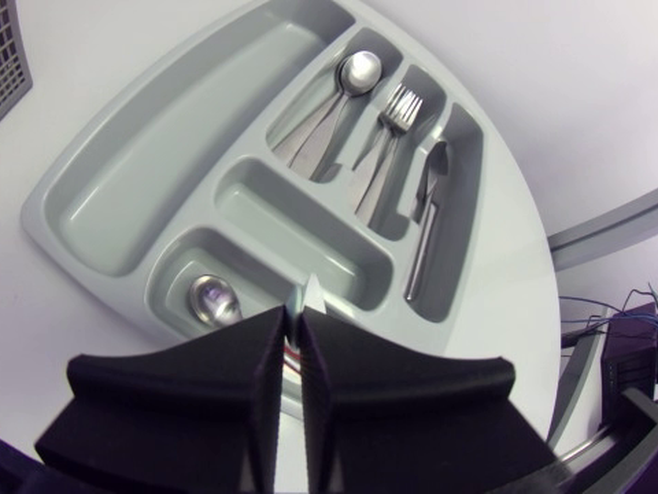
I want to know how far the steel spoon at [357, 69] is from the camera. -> 29.1 cm
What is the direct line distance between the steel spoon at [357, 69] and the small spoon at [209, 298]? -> 26.9 cm
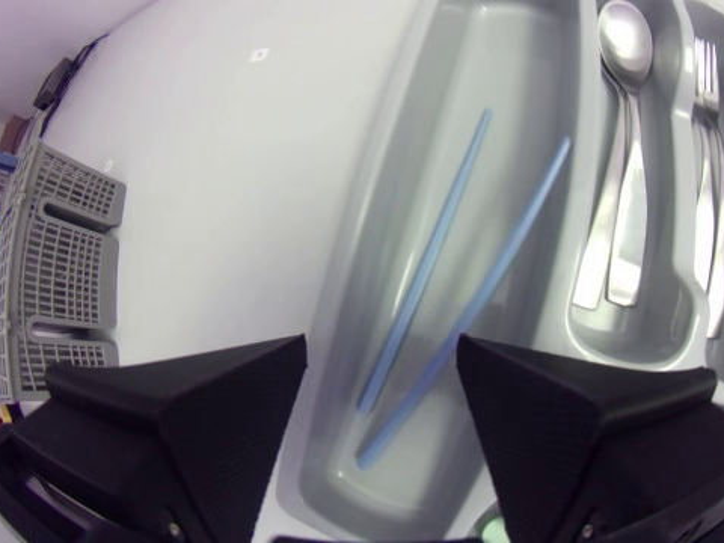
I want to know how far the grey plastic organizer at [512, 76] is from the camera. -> 16.9 cm
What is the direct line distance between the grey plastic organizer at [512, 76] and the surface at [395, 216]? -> 12.0 cm
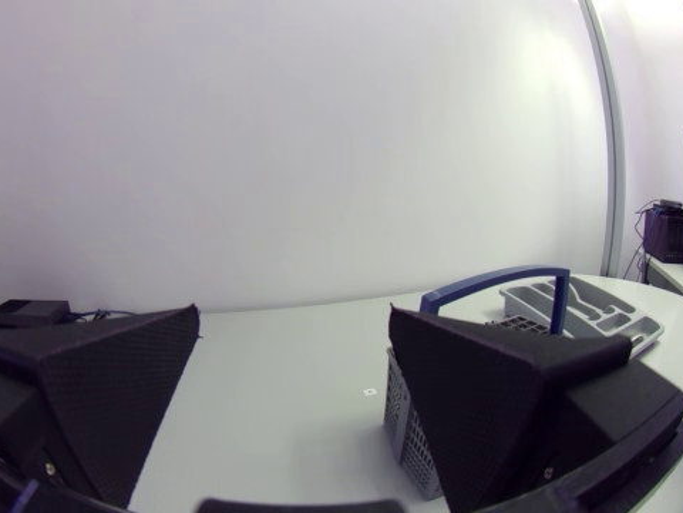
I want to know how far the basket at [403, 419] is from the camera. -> 31.2 cm
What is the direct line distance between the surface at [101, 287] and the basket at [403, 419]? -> 76.9 cm
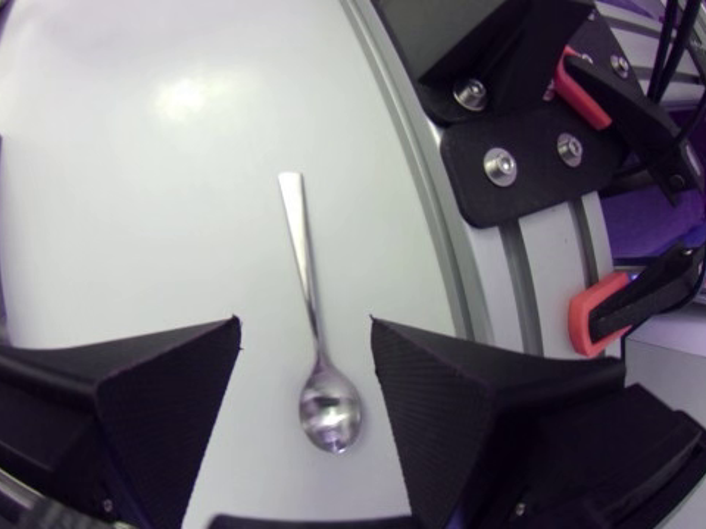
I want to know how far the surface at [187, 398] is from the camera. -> 6.5 cm
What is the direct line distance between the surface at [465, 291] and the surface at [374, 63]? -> 11.6 cm
